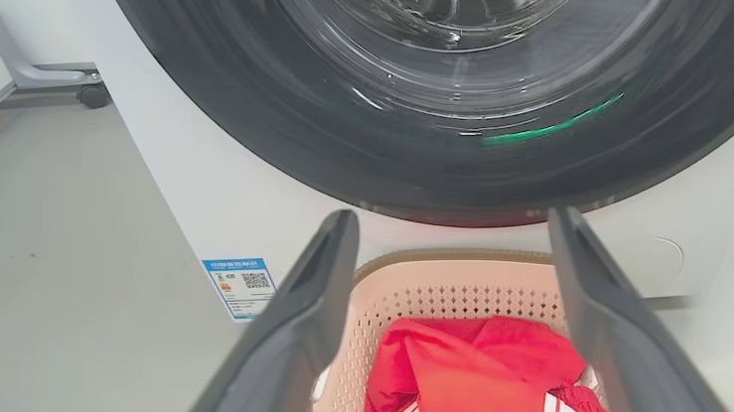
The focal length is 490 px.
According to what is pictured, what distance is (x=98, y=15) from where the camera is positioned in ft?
1.238

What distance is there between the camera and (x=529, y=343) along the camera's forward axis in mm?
445

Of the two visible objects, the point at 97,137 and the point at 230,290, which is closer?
the point at 230,290

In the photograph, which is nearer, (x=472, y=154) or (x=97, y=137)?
(x=472, y=154)

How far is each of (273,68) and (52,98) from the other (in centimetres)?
88.1

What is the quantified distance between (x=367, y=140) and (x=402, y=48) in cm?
7.8

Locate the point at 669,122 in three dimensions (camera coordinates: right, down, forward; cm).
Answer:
(22.1, -6.0, 32.3)

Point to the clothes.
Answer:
(485, 405)

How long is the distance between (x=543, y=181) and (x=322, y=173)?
0.581 feet

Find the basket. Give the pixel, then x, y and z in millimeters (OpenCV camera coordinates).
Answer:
(425,267), at (59, 61, 487)

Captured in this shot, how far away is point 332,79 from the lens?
36.6 cm

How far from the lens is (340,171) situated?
0.399 metres

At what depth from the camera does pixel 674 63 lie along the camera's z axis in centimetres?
30.6

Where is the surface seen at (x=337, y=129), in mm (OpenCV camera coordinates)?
(-22, -59, 381)

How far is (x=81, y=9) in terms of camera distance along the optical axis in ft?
1.235

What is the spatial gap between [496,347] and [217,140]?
1.026ft

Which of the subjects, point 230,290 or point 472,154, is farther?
point 230,290

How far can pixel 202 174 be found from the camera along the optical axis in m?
0.482

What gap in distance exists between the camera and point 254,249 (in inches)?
20.76
